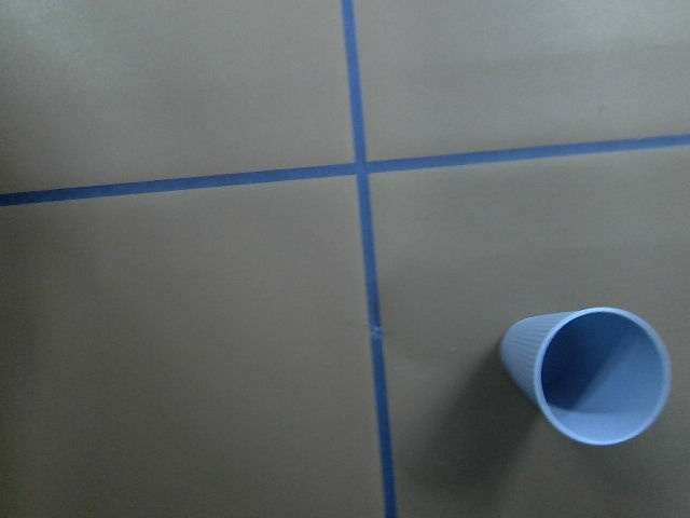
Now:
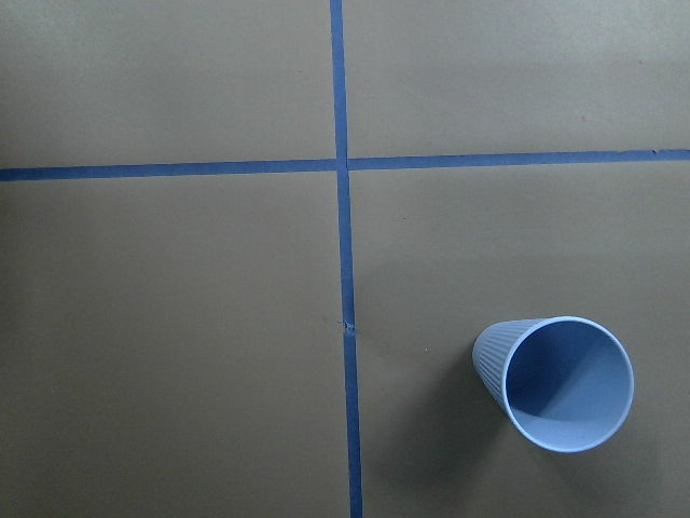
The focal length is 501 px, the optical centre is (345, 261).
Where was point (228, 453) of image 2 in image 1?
[261, 460]
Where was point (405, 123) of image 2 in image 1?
[422, 123]
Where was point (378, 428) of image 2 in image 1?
[410, 430]
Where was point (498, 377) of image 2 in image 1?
[530, 372]
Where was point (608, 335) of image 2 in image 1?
[640, 325]
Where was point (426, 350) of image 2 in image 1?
[454, 349]
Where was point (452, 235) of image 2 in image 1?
[474, 233]
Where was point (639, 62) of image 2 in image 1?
[656, 48]
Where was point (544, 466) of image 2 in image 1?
[580, 461]
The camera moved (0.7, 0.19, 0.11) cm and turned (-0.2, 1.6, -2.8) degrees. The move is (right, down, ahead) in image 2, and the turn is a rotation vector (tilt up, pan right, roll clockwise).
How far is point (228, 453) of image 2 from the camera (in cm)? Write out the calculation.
In image 1: (261, 460)
Lens distortion: small
Without the rotation = (261, 460) rotated by (0.2, -1.6, 2.8) degrees = (237, 454)
Shift in x = 237 − 228 = 9 px, too small to triangulate
Estimated depth ≈ 39.6 cm
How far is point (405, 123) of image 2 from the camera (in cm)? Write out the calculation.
In image 1: (422, 123)
Lens distortion: small
Without the rotation = (422, 123) rotated by (0.2, -1.6, 2.8) degrees = (414, 125)
Shift in x = 414 − 405 = 9 px, too small to triangulate
Estimated depth ≈ 41.3 cm
